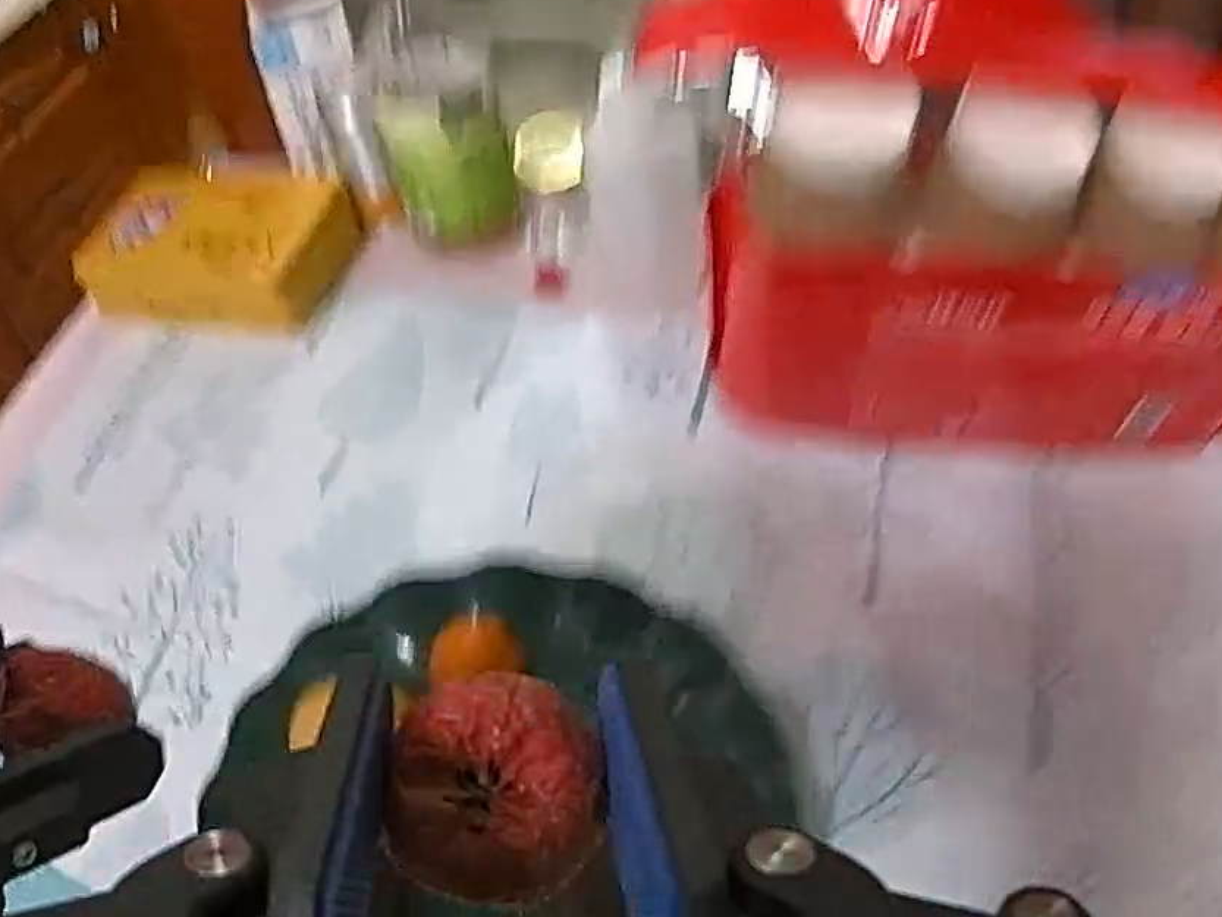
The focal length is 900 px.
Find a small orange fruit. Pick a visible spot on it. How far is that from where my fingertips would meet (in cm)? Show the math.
Where the fingertips would meet: pixel (501, 694), depth ~ 12.9 cm
Small orange fruit: pixel (470, 646), depth ~ 35.1 cm
Ahead = object depth - fingertip depth = 35.1 - 12.9 = 22.2 cm
Right of the fingertips ~ -1.0 cm
Down from the fingertips ~ 4.2 cm
Distance = sqrt(ahead**2 + right**2 + down**2) = sqrt(22.2**2 + (-1.0)**2 + 4.2**2) = 22.6 cm
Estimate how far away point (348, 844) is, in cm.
8.2
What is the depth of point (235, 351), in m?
0.540
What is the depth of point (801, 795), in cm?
32.3
